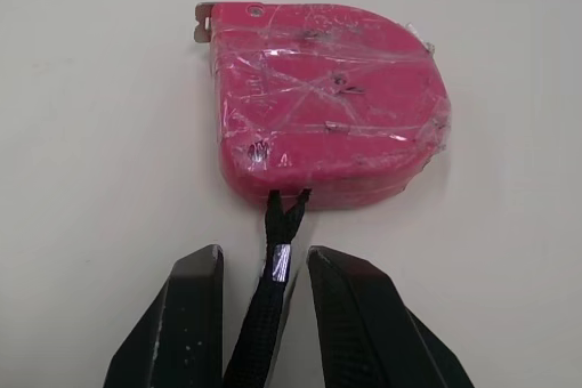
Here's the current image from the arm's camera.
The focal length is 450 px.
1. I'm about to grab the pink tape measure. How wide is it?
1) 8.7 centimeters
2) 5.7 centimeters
2
